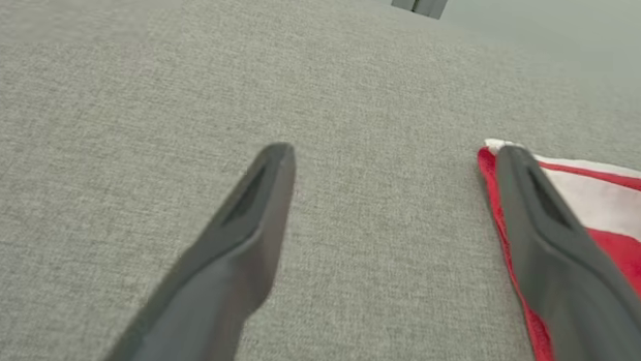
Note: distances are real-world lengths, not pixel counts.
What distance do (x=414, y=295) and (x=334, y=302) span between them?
0.033m

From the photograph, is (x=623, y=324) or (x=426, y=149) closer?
(x=623, y=324)

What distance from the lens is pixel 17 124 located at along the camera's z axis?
212 millimetres

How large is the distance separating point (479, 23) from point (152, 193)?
636 millimetres

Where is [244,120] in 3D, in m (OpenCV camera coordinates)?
(-0.035, -0.029, 0.243)

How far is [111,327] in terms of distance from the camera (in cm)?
16.9

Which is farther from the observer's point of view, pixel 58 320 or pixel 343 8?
pixel 343 8

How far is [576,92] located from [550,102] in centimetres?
4.7

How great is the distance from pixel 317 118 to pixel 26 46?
0.141 meters

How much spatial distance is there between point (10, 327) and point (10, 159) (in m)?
0.068

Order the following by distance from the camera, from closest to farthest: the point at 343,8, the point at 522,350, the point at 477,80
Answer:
the point at 522,350
the point at 477,80
the point at 343,8

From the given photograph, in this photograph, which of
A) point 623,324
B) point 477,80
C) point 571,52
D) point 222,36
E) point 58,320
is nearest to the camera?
point 623,324

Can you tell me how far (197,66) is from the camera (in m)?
0.263

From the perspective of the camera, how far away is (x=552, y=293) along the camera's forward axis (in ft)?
0.248

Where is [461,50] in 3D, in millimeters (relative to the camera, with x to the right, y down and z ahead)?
(108, -100, 368)

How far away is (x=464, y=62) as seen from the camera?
0.348 metres

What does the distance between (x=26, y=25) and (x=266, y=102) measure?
0.124m

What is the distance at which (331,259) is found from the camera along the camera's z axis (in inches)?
7.92

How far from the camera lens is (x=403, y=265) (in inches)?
8.12

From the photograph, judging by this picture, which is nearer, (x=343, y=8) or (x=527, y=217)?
(x=527, y=217)

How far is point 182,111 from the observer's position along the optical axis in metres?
0.237

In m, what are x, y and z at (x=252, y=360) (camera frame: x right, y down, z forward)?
(-0.021, 0.058, 0.171)

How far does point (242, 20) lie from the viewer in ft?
1.016
